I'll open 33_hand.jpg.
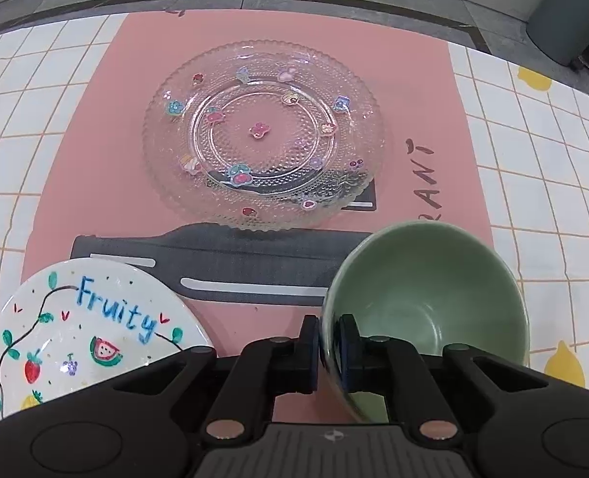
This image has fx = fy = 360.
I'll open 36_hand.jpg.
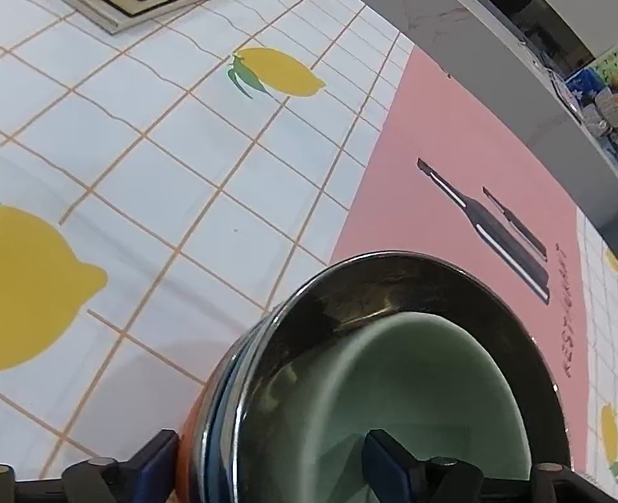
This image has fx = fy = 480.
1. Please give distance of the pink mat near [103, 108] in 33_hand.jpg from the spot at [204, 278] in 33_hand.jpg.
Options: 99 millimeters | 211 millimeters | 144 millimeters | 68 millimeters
144 millimeters
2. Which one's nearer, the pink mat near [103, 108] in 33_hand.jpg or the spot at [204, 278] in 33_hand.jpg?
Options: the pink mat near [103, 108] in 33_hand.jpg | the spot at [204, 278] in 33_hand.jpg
the spot at [204, 278] in 33_hand.jpg
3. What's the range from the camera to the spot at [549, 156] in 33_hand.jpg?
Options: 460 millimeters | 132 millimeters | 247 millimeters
247 millimeters
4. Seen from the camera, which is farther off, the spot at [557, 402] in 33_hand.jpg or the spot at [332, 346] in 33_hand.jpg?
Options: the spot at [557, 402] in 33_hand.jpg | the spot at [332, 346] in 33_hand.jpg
the spot at [332, 346] in 33_hand.jpg
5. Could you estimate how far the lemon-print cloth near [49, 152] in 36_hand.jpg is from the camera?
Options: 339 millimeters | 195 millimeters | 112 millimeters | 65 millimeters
195 millimeters
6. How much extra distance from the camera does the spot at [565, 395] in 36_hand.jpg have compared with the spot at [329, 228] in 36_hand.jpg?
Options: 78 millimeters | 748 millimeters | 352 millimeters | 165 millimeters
78 millimeters
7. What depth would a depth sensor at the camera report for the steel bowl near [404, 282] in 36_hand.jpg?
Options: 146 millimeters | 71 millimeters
146 millimeters
